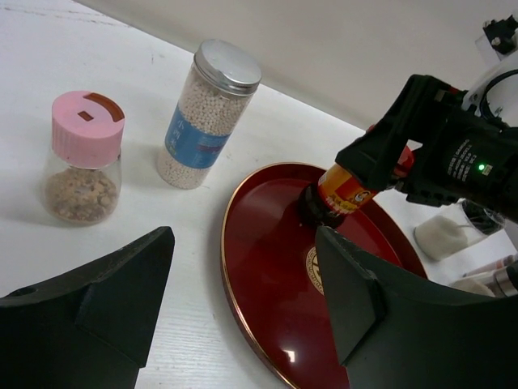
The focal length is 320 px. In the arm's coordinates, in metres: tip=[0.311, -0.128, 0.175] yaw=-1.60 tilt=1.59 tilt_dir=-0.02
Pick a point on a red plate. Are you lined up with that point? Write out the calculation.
Red plate: at (270, 275)
Going straight down, the gripper lands at: (155, 333)
Error right in the picture ≈ 0.108 m
Error up in the picture ≈ 0.075 m
Picture right, in the arm's axes = (cos(yaw), sin(yaw)) = (cos(-1.60), sin(-1.60)) = (-0.029, -1.000)
Picture up, in the arm's axes = (-sin(yaw), cos(yaw)) = (1.000, -0.029)
Move = error right · picture right + error up · picture up = 0.108 · (-0.029, -1.000) + 0.075 · (1.000, -0.029) = (0.072, -0.110) m
Goal = tip + move = (0.311, -0.128) + (0.072, -0.110) = (0.383, -0.238) m
Length of the move = √(0.072² + (-0.110)²) = 0.131 m
Lined up (within 0.02 m)? 0.131 ≥ 0.02, so no
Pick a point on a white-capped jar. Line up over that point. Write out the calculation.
White-capped jar: at (223, 79)
Going straight down, the gripper lands at: (155, 333)
Error right in the picture ≈ -0.014 m (measured in the arm's xy plane; from this camera angle, the point appears right of the landing spot)
Error up in the picture ≈ 0.151 m
Picture right, in the arm's axes = (cos(yaw), sin(yaw)) = (cos(-1.60), sin(-1.60)) = (-0.029, -1.000)
Picture up, in the arm's axes = (-sin(yaw), cos(yaw)) = (1.000, -0.029)
Move = error right · picture right + error up · picture up = -0.014 · (-0.029, -1.000) + 0.151 · (1.000, -0.029) = (0.151, 0.010) m
Goal = tip + move = (0.311, -0.128) + (0.151, 0.010) = (0.462, -0.118) m
Length of the move = √(0.151² + 0.010²) = 0.151 m
Lined up already (within 0.02 m)? 0.151 ≥ 0.02, so no
